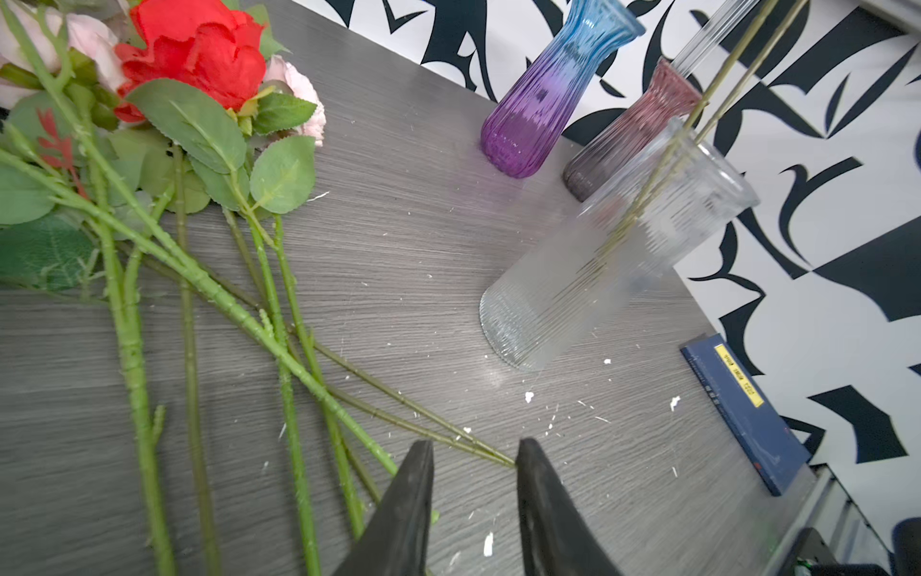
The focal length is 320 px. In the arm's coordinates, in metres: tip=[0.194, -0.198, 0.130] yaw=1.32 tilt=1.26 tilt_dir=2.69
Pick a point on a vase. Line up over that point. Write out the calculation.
Vase: at (638, 224)
Spot straight below the gripper: (354, 519)
Gap right in the picture ≈ 0.105 m
Gap up in the picture ≈ 0.132 m
Picture right, in the arm's axes = (cos(yaw), sin(yaw)) = (cos(1.32), sin(1.32)) = (0.248, 0.969)
Picture up, in the arm's axes = (-sin(yaw), cos(yaw)) = (-0.969, 0.248)
Move = gap right * picture right + gap up * picture up = 0.105 * (0.248, 0.969) + 0.132 * (-0.969, 0.248) = (-0.102, 0.134) m
New position = tip + move = (0.194, -0.198) + (-0.102, 0.134) = (0.092, -0.064) m
Distance to move = sqrt((-0.102)^2 + 0.134^2) = 0.168 m
Already lined up (within 0.02 m)? 0.168 >= 0.02, so no
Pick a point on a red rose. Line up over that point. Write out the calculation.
Red rose: at (199, 37)
Spot straight below the gripper: (354, 519)
Gap right in the picture ≈ -0.150 m
Gap up in the picture ≈ 0.173 m
Picture right, in the arm's axes = (cos(yaw), sin(yaw)) = (cos(1.32), sin(1.32)) = (0.248, 0.969)
Picture up, in the arm's axes = (-sin(yaw), cos(yaw)) = (-0.969, 0.248)
Move = gap right * picture right + gap up * picture up = -0.150 * (0.248, 0.969) + 0.173 * (-0.969, 0.248) = (-0.205, -0.102) m
New position = tip + move = (0.194, -0.198) + (-0.205, -0.102) = (-0.011, -0.300) m
Distance to move = sqrt((-0.205)^2 + (-0.102)^2) = 0.229 m
Already lined up (within 0.02 m)? 0.229 >= 0.02, so no
